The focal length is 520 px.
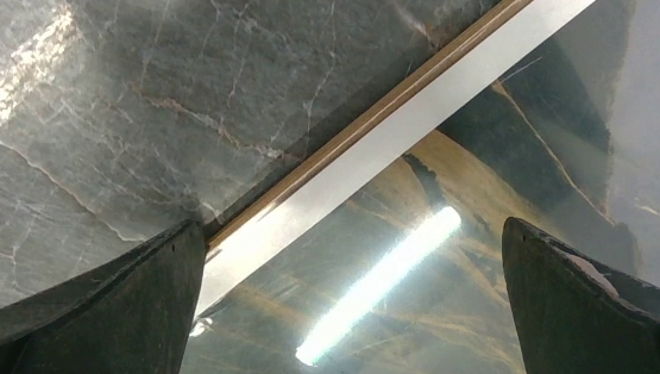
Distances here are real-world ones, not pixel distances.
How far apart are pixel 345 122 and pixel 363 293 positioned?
63 mm

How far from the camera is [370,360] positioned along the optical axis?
195 millimetres

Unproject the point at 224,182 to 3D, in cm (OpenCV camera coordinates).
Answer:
(-3.0, -0.1, 15.1)

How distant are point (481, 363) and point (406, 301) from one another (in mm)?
51

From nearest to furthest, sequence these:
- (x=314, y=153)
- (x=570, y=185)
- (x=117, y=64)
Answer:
(x=117, y=64) → (x=314, y=153) → (x=570, y=185)

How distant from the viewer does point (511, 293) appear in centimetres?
13.8

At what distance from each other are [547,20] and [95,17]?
0.394 feet

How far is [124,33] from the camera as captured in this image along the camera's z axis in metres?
0.127

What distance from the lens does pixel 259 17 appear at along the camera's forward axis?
0.429ft

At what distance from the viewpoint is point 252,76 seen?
0.452 ft

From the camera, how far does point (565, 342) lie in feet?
0.337

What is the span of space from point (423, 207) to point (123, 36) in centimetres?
10.0

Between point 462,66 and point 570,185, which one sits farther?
point 570,185

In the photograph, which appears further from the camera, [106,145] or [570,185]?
[570,185]

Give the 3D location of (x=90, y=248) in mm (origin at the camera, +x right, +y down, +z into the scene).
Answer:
(-69, 18, 153)

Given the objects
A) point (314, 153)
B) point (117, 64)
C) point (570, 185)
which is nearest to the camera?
point (117, 64)

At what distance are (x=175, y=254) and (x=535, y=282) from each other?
0.086 meters

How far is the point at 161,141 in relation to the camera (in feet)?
0.465

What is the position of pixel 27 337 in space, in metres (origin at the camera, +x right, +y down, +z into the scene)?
(-0.042, 0.021, 0.075)

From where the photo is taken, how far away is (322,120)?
147 millimetres

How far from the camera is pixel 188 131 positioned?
142 mm

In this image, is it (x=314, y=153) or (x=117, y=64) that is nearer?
(x=117, y=64)
